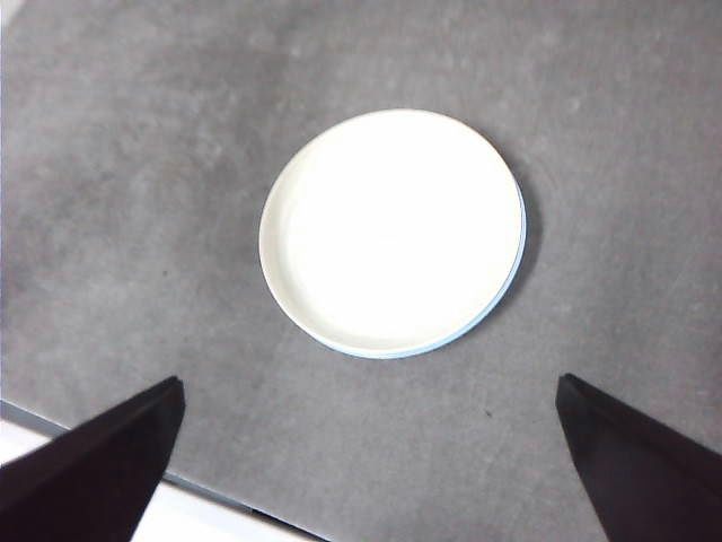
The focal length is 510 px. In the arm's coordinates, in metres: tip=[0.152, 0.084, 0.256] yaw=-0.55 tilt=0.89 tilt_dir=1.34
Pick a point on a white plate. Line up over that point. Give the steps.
White plate: at (394, 232)
Spot straight below the gripper: (501, 477)
Gap right in the image ≈ -0.065 m
Gap up in the image ≈ 0.186 m
Image right, in the arm's axes = (cos(yaw), sin(yaw)) = (cos(-0.55), sin(-0.55)) = (0.853, -0.523)
Image up, in the arm's axes = (-sin(yaw), cos(yaw)) = (0.523, 0.853)
Move = gap right * image right + gap up * image up = -0.065 * (0.853, -0.523) + 0.186 * (0.523, 0.853) = (0.042, 0.193) m
Goal = tip + move = (0.152, 0.084) + (0.042, 0.193) = (0.194, 0.277) m
Distance to move = sqrt(0.042^2 + 0.193^2) = 0.198 m
Lined up before moving (within 0.02 m)? 0.198 >= 0.02, so no
